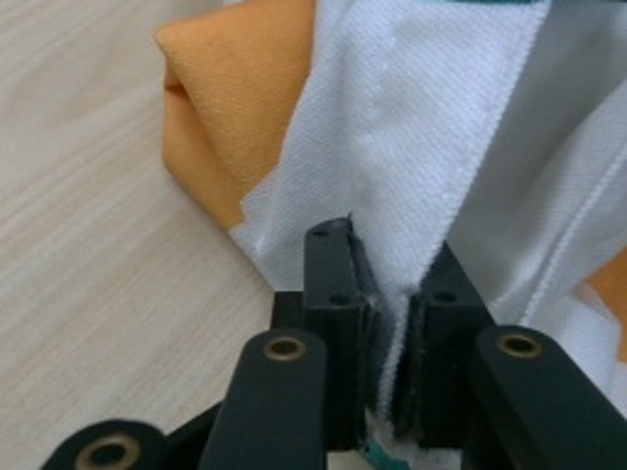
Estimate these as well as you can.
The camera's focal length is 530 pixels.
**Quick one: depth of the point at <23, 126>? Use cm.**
17.5 centimeters

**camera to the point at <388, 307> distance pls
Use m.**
0.090 meters

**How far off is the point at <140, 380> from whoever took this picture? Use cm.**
13.2 centimeters

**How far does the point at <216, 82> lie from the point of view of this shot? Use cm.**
16.3 centimeters

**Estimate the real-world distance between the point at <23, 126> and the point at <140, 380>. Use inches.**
3.9 inches

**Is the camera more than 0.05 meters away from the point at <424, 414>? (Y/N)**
Y

